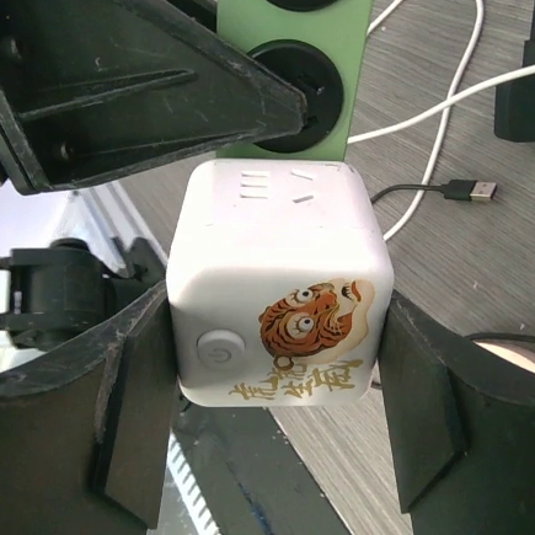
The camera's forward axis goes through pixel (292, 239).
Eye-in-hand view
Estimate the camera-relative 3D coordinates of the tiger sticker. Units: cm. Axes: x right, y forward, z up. (0.6, 12.3, -2.2)
